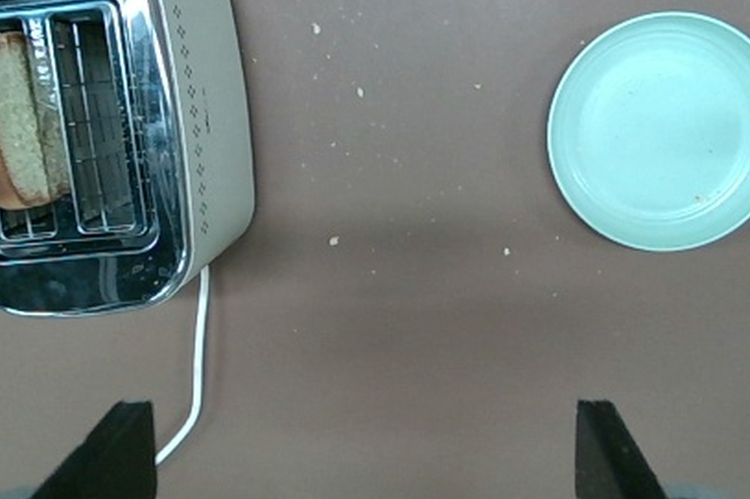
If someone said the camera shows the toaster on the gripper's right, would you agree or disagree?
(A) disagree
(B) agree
A
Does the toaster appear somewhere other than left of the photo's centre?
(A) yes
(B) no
B
